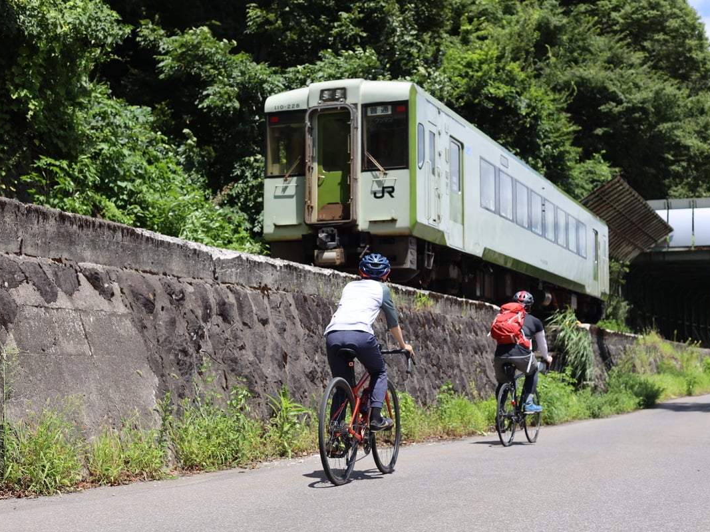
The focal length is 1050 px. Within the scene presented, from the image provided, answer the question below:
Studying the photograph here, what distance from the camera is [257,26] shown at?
89.0ft

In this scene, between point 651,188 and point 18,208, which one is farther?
point 651,188

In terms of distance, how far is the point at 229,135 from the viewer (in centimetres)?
2389

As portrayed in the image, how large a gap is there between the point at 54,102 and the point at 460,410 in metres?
7.62

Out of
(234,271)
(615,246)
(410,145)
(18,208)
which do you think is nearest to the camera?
(18,208)

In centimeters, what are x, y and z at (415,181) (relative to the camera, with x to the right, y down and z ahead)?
(89, -123, 1530)

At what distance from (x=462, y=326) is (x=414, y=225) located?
1669 millimetres

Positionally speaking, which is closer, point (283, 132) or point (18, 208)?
point (18, 208)

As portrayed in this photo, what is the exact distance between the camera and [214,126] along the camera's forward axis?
81.6 ft

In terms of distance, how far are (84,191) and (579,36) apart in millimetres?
31679

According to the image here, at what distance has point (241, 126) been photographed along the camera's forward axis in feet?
76.4

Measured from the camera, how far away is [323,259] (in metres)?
15.2

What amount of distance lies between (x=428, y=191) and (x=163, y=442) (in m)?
8.83

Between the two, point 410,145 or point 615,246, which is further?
point 615,246

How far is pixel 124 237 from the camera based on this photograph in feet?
26.1

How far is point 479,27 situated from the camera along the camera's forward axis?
3357 centimetres

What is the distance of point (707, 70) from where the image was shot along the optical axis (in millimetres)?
50365

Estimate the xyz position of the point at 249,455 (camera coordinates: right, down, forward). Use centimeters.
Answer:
(-85, 153, 843)

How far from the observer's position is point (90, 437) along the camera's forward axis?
684 cm

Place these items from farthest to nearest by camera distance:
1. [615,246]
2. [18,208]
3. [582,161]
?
[582,161] > [615,246] > [18,208]

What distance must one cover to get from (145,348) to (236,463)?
1204mm

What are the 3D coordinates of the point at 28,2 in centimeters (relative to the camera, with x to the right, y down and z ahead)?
(-440, -354, 1415)

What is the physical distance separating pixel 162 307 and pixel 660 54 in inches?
1777
